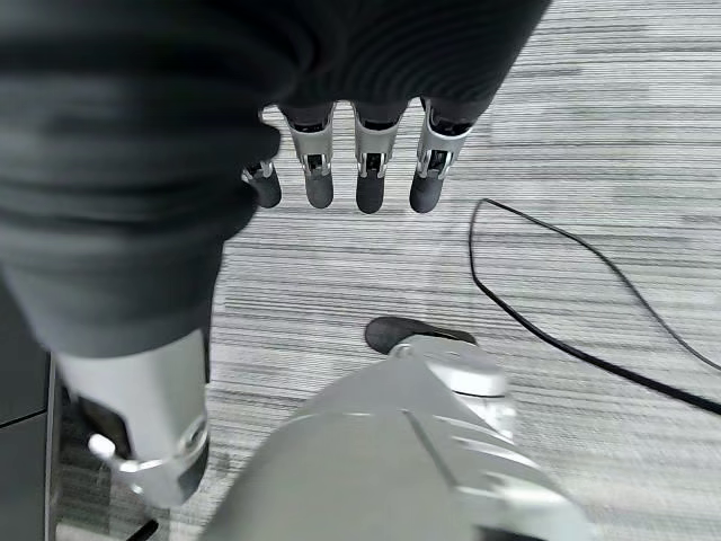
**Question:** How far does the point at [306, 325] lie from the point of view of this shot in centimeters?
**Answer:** The camera is 65.1 centimeters from the point at [306, 325].

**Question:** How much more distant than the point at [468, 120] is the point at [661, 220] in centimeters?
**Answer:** I'd say 43.4 centimeters.

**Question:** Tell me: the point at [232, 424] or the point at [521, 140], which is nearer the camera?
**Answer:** The point at [521, 140] is closest.

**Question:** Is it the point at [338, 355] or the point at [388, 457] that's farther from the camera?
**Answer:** The point at [338, 355] is the farther one.

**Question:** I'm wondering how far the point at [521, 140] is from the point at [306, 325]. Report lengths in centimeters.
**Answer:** Straight line: 47.7 centimeters.

